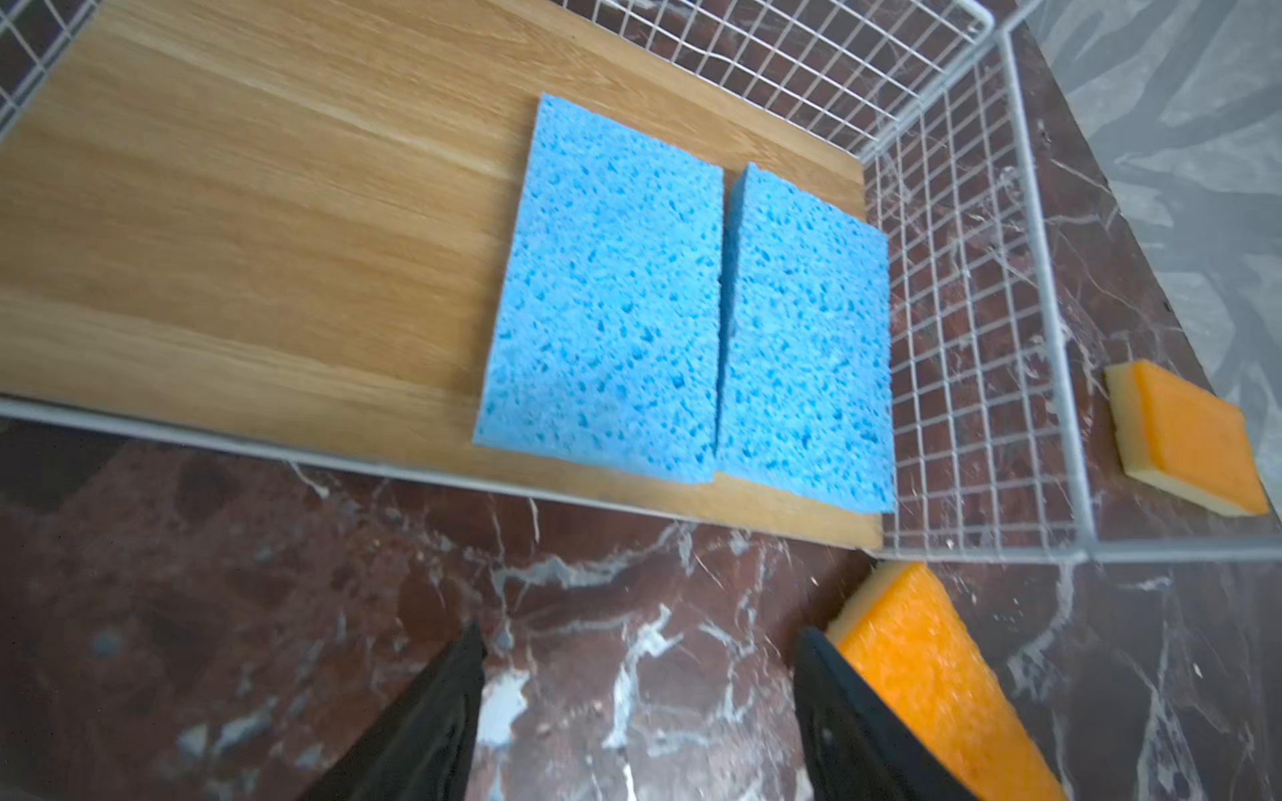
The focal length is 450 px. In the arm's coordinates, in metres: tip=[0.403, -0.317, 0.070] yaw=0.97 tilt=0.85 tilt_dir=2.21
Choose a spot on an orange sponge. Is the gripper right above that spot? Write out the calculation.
Orange sponge: at (897, 632)
Where the gripper would land: (571, 624)
Error right in the image ≈ 0.120 m
Error up in the image ≈ -0.006 m
Image right, in the arm's axes = (cos(yaw), sin(yaw)) = (cos(0.97), sin(0.97)) = (0.565, 0.825)
Image up, in the arm's axes = (-sin(yaw), cos(yaw)) = (-0.825, 0.565)
Move = error right × image right + error up × image up = 0.120 × (0.565, 0.825) + (-0.006) × (-0.825, 0.565) = (0.073, 0.096) m
Goal = tip + move = (0.403, -0.317) + (0.073, 0.096) = (0.476, -0.221) m
Length of the move = √(0.073² + 0.096²) = 0.121 m
Lined up (within 0.02 m)? 0.121 ≥ 0.02, so no
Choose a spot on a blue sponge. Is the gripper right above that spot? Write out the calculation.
Blue sponge: at (603, 352)
Where the gripper would land: (571, 624)
Error right in the image ≈ 0.000 m
Error up in the image ≈ 0.078 m
Image right, in the arm's axes = (cos(yaw), sin(yaw)) = (cos(0.97), sin(0.97)) = (0.565, 0.825)
Image up, in the arm's axes = (-sin(yaw), cos(yaw)) = (-0.825, 0.565)
Move = error right × image right + error up × image up = 0.000 × (0.565, 0.825) + 0.078 × (-0.825, 0.565) = (-0.064, 0.044) m
Goal = tip + move = (0.403, -0.317) + (-0.064, 0.044) = (0.339, -0.273) m
Length of the move = √((-0.064)² + 0.044²) = 0.078 m
Lined up (within 0.02 m)? 0.078 ≥ 0.02, so no
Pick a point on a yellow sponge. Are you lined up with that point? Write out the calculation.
Yellow sponge: at (1159, 407)
Where the gripper would land: (571, 624)
Error right in the image ≈ 0.366 m
Error up in the image ≈ 0.102 m
Image right, in the arm's axes = (cos(yaw), sin(yaw)) = (cos(0.97), sin(0.97)) = (0.565, 0.825)
Image up, in the arm's axes = (-sin(yaw), cos(yaw)) = (-0.825, 0.565)
Move = error right × image right + error up × image up = 0.366 × (0.565, 0.825) + 0.102 × (-0.825, 0.565) = (0.123, 0.360) m
Goal = tip + move = (0.403, -0.317) + (0.123, 0.360) = (0.526, 0.043) m
Length of the move = √(0.123² + 0.360²) = 0.380 m
Lined up (within 0.02 m)? 0.380 ≥ 0.02, so no
